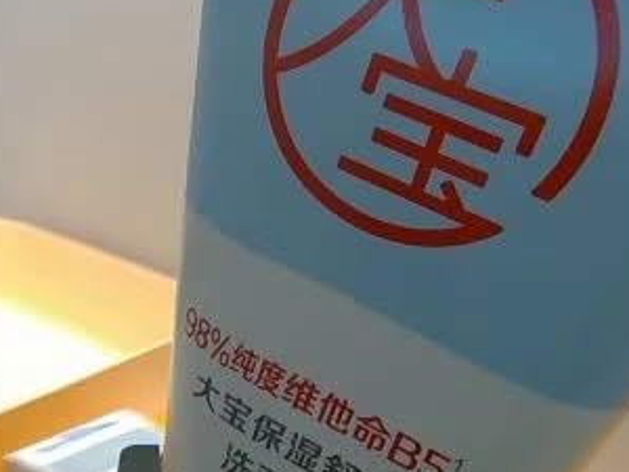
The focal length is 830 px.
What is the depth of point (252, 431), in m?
0.111
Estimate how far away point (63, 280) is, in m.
0.622
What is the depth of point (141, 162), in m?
0.579
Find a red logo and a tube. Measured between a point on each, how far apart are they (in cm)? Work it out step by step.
Red logo: at (441, 177), depth ≈ 8.4 cm
Tube: at (525, 72), depth ≈ 7.7 cm
Offset in the image plane ≈ 1.1 cm
Depth offset = 8.4 - 7.7 = 0.7 cm
Total distance = √(offset in the image plane² + depth offset²) = √(1.1² + 0.7²) = 1.3 cm
